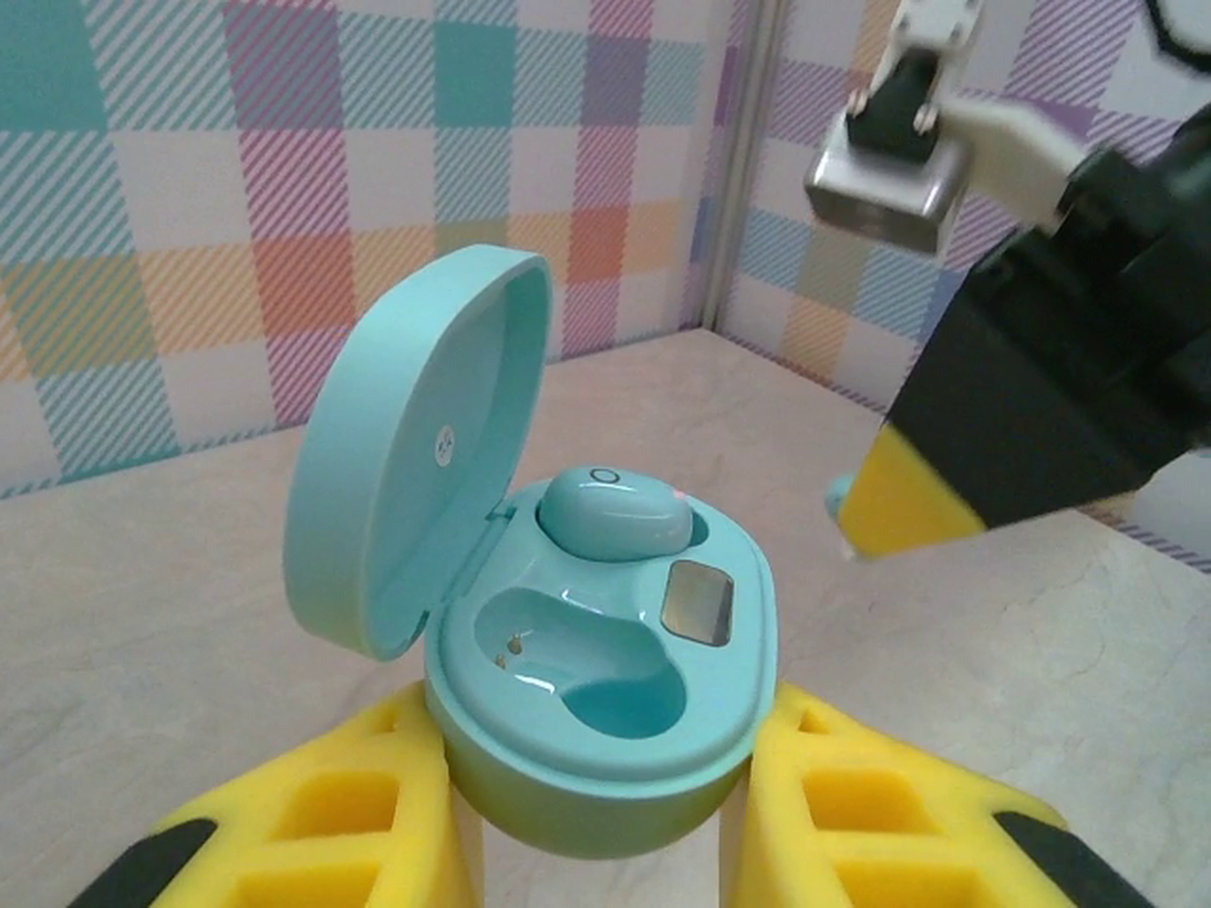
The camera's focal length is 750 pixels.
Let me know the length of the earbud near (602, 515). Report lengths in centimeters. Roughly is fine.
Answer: 2cm
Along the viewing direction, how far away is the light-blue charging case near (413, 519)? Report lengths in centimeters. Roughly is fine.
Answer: 9cm
